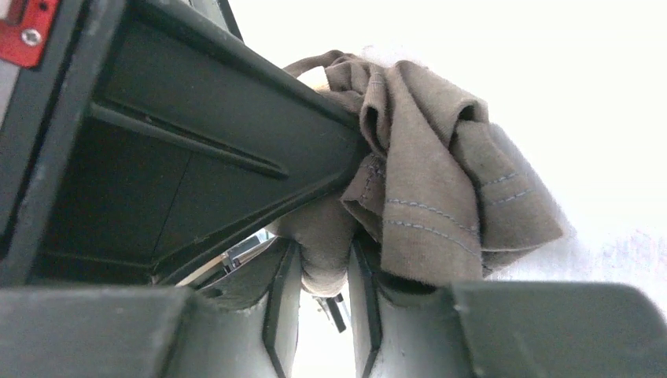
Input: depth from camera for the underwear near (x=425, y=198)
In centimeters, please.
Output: About 7.2cm
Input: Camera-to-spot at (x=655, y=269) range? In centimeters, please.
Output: About 6.6cm
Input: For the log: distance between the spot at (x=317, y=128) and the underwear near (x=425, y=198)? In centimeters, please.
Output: About 3.9cm
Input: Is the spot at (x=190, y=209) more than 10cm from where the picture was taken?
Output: No
